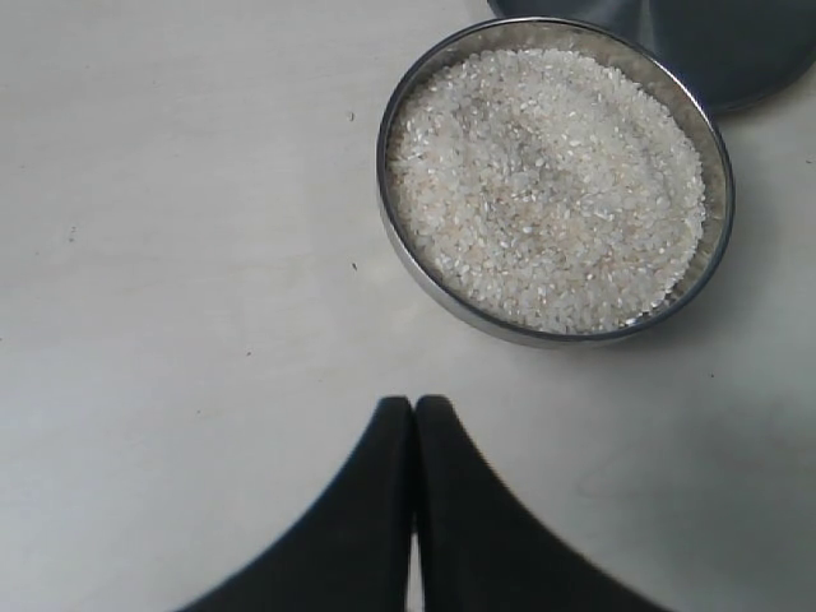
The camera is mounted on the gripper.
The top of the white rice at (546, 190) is 6.0 cm above the table.
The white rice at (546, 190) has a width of 12.6 cm.
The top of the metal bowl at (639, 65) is 6.3 cm above the table.
